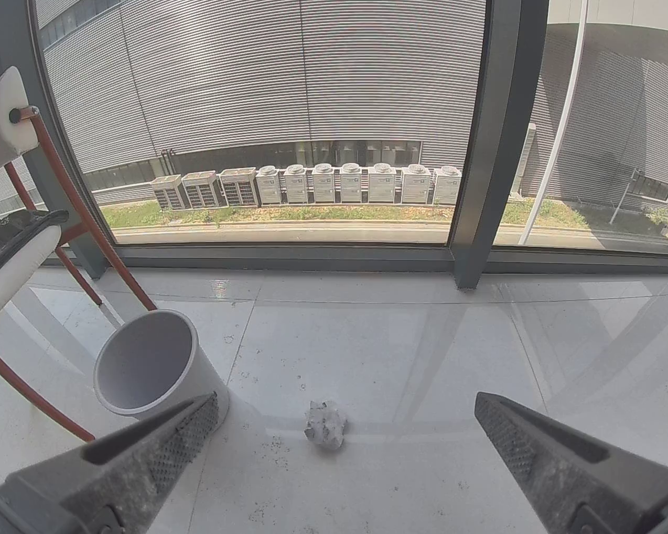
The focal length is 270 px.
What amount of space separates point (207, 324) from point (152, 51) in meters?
0.82

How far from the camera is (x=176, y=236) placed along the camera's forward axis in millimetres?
1013

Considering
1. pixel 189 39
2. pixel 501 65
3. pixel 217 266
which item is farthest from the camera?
pixel 217 266

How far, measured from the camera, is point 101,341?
0.73 meters

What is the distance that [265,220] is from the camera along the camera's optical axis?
0.94 metres

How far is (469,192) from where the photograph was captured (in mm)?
722

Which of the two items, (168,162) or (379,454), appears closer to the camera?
(379,454)

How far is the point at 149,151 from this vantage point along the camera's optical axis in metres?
0.78

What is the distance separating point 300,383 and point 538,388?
609 millimetres

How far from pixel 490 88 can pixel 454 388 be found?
735 mm

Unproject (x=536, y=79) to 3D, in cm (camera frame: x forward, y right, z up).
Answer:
(41.2, 42.0, 39.5)

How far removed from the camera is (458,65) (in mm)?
552

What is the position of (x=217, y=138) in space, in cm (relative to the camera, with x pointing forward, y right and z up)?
(74.4, -35.5, 38.7)

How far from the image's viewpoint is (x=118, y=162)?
0.81m

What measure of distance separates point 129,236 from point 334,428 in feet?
3.74

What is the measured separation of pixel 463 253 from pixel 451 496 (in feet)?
2.12

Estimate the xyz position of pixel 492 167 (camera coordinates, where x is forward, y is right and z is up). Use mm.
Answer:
(569, 376, 238)

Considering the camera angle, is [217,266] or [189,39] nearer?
[189,39]

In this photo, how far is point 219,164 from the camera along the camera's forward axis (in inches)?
31.70

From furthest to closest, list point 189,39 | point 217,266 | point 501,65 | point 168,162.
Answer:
1. point 217,266
2. point 168,162
3. point 189,39
4. point 501,65

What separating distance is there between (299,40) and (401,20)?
0.831 feet

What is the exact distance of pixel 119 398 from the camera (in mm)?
421
